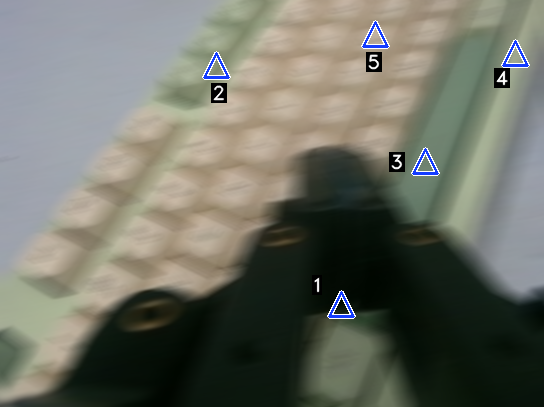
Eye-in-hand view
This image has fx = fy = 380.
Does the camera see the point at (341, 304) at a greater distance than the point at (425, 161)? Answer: No
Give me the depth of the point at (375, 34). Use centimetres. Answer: 15.1
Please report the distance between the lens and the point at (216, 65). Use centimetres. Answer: 16.3
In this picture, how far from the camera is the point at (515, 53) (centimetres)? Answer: 13.7
